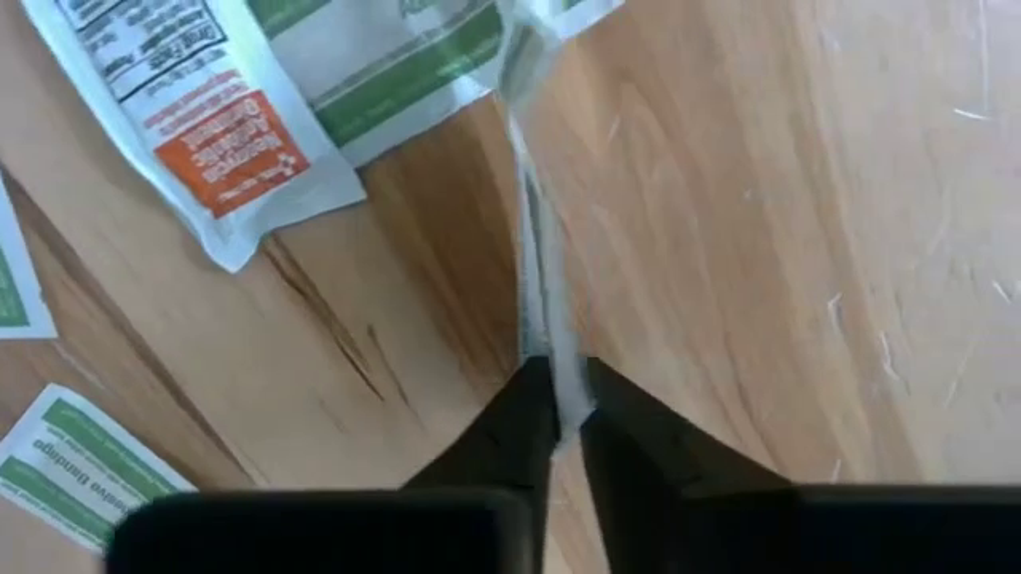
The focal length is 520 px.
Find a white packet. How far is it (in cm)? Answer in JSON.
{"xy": [182, 82], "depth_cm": 8.5}
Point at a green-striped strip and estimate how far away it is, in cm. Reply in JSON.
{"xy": [19, 472], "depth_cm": 11.3}
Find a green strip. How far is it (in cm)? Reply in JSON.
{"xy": [431, 69], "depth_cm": 8.7}
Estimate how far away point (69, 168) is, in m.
0.09
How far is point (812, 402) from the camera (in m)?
0.11
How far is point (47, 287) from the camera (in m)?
0.10
